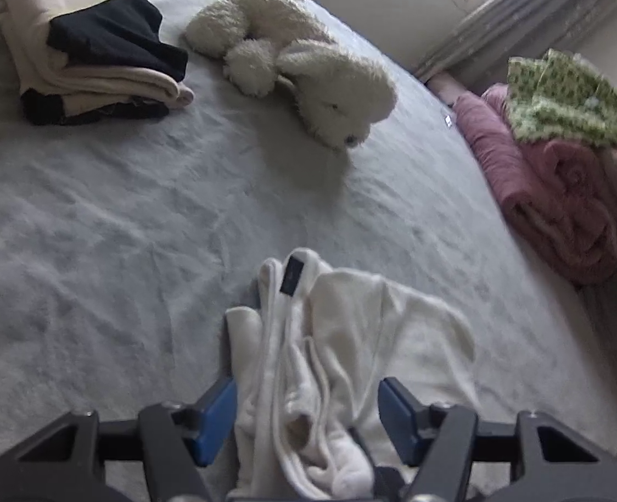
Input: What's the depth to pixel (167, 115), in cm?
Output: Depth: 32.2 cm.
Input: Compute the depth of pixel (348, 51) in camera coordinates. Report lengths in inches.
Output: The camera is 17.7 in from pixel (348, 51).
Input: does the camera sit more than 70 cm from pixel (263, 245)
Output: No
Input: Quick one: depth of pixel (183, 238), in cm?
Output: 25.2 cm or so.
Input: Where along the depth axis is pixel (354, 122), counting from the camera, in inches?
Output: Close to 18.9 in.
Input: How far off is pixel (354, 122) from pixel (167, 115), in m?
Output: Approximately 0.239 m.
